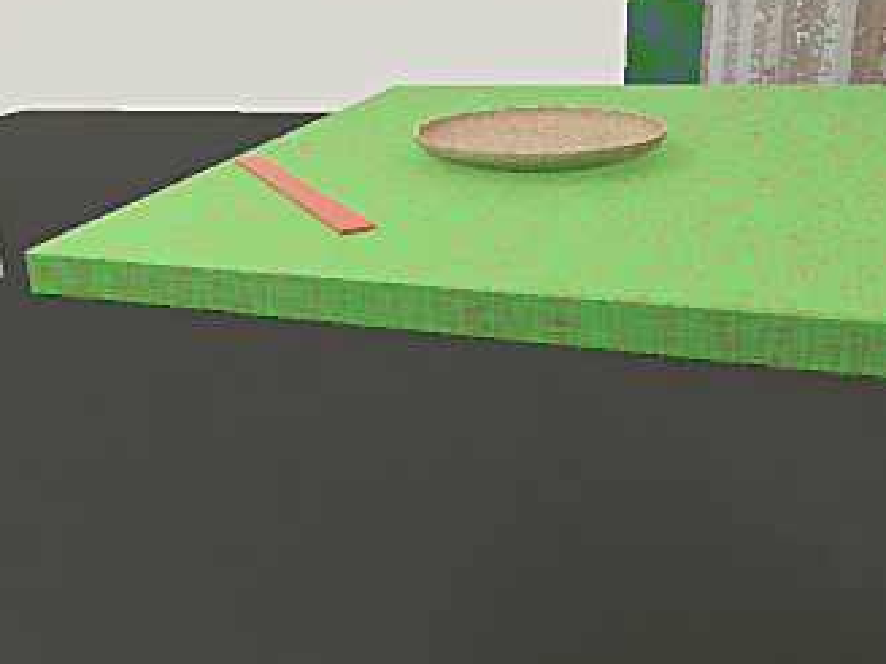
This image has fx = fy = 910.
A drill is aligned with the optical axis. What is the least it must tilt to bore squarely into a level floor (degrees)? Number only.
67
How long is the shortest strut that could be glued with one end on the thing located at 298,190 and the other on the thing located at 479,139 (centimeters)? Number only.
9.7
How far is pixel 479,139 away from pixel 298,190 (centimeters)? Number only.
20.7
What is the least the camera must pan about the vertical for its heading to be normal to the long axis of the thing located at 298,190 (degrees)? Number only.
63
